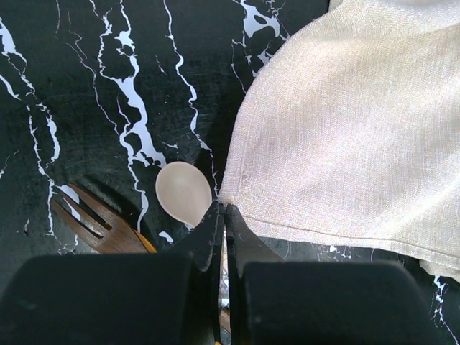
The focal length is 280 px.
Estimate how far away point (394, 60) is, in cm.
20.3
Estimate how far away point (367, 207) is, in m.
0.216
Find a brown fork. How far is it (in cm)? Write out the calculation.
Pixel: (113, 236)
Edges: (89, 244), (114, 212)
Apparent size = sqrt((114 - 89)^2 + (244 - 212)^2) = 41 px
Real size ≈ 2.4 cm
Distance = focal length * real size / apparent size = 280 * 2.4 / 41 = 16.4 cm
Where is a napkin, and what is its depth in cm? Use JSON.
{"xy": [343, 154], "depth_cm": 21.0}
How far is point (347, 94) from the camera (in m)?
0.202
